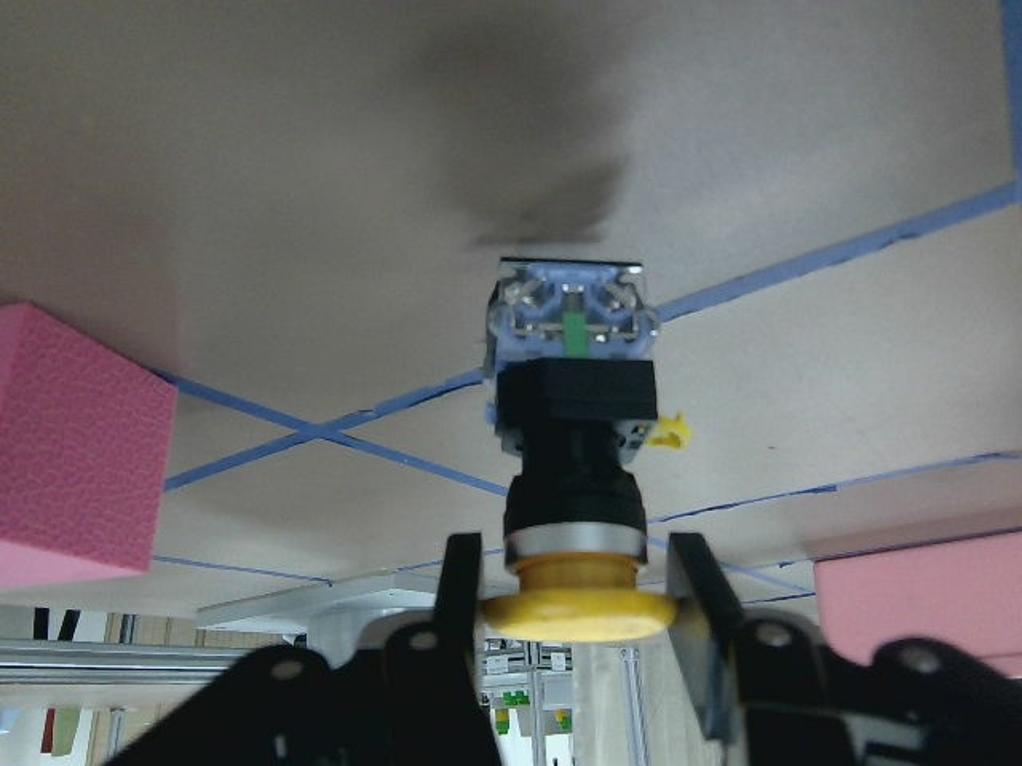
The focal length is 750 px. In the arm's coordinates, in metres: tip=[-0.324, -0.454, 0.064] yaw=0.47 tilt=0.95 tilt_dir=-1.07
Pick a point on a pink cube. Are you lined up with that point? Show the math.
Pink cube: at (87, 418)
Going straight down, the gripper lands at: (554, 265)
Error right in the image: about -0.128 m
Error up in the image: about -0.022 m
Image right, in the arm's axes = (cos(yaw), sin(yaw)) = (cos(0.47), sin(0.47)) = (0.892, 0.453)
Image up, in the arm's axes = (-sin(yaw), cos(yaw)) = (-0.453, 0.892)
Move = error right * image right + error up * image up = -0.128 * (0.892, 0.453) + (-0.022) * (-0.453, 0.892) = (-0.104, -0.078) m
Target = tip + move = (-0.324, -0.454) + (-0.104, -0.078) = (-0.428, -0.532) m
Length of the move = sqrt((-0.104)^2 + (-0.078)^2) = 0.130 m
Lined up (within 0.02 m)? 0.130 >= 0.02, so no
